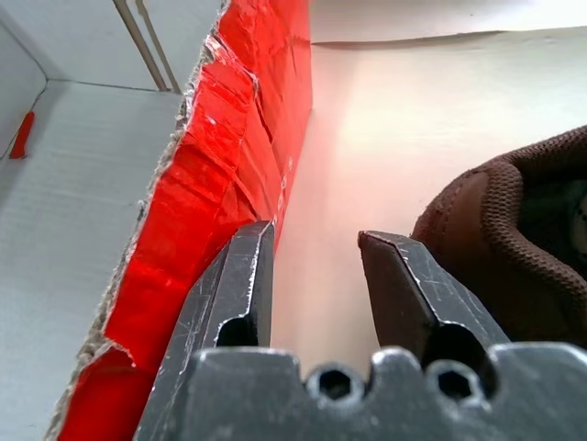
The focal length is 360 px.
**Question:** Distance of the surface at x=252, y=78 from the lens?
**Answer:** Roughly 4.0 inches.

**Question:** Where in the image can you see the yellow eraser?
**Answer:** The camera can't see the yellow eraser from here.

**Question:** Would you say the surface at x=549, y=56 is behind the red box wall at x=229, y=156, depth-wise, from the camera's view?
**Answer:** yes

